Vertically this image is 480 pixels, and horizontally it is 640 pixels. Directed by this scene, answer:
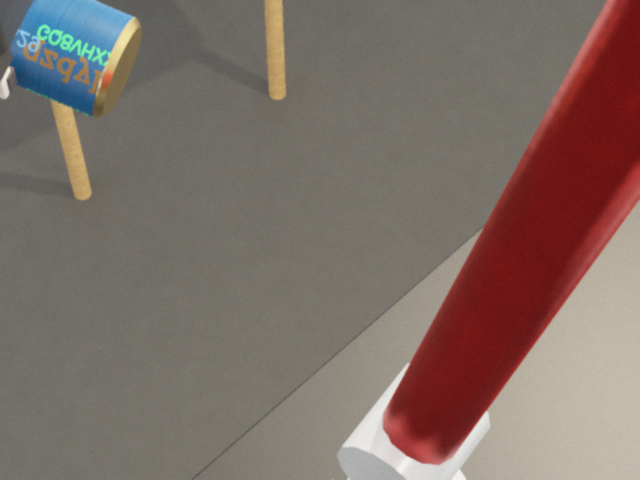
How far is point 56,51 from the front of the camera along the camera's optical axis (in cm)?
82.6

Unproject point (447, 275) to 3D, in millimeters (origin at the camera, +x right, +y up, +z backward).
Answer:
(105, -29, -1156)

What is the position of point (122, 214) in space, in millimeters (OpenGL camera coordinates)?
(-320, 41, -2278)

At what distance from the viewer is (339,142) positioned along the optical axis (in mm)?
2360

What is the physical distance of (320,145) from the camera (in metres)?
2.356

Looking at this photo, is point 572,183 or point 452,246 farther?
point 452,246

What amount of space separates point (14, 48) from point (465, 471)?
0.467 m

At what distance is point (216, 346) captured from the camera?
2.136 m

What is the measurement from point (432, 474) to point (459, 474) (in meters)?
0.130

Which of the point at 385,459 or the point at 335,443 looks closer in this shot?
the point at 385,459

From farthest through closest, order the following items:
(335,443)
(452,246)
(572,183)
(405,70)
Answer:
(405,70)
(452,246)
(335,443)
(572,183)

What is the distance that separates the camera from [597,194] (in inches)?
23.08

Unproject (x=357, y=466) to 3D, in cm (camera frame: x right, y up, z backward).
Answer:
(2.4, -14.8, -91.6)

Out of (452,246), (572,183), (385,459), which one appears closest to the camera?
(572,183)

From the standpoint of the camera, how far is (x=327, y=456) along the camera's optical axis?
106.3 cm

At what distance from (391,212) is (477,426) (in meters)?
1.370

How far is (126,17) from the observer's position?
845mm

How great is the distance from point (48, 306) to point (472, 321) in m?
1.544

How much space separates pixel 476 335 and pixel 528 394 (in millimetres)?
383

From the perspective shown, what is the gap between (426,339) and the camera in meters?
0.792

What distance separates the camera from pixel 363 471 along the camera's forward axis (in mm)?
915

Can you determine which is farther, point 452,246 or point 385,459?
point 452,246

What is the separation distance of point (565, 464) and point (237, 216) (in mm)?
1274
